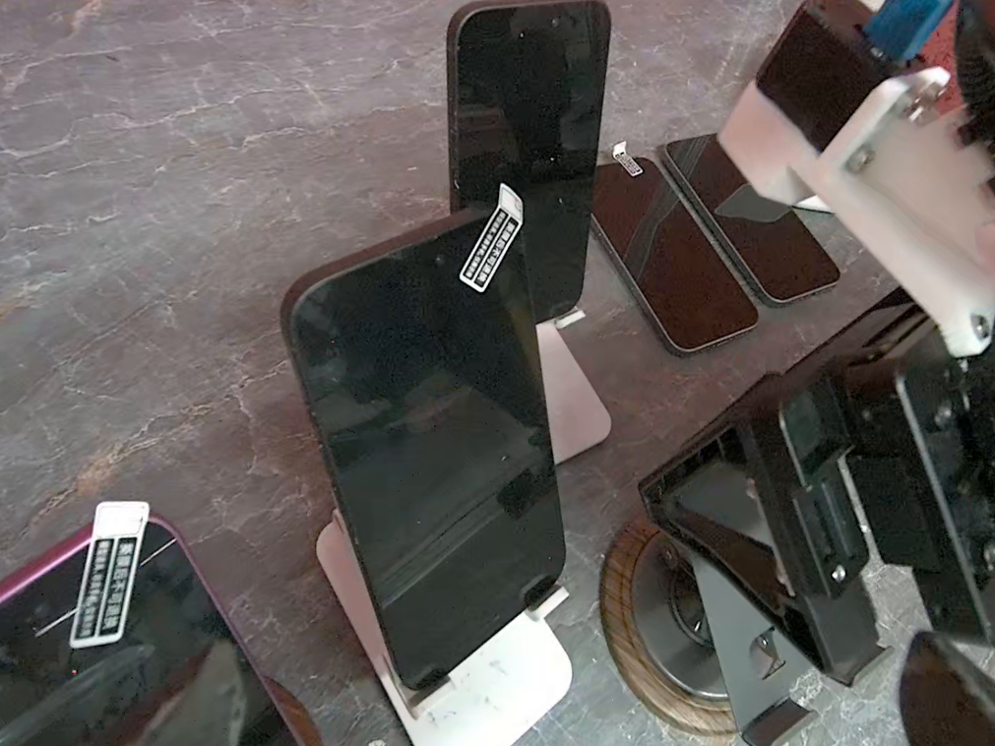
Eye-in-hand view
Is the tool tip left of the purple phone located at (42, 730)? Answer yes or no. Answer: No.
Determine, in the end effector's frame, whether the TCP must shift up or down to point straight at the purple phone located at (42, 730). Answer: Down.
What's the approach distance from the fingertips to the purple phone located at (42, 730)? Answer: About 30 millimeters.
